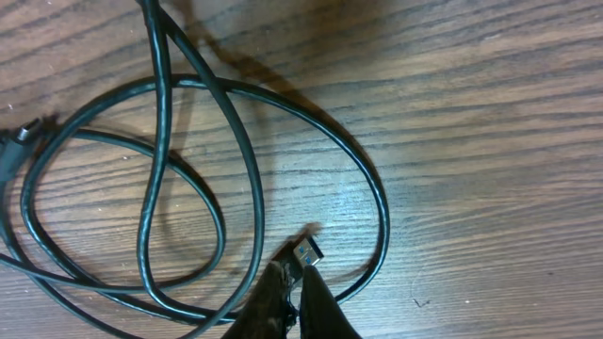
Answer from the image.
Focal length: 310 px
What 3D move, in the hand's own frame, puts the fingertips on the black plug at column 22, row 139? Left: 0.114 meters; up: 0.030 meters; forward: 0.045 meters
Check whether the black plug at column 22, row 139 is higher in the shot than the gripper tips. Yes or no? Yes
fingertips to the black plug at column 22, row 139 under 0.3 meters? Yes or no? Yes
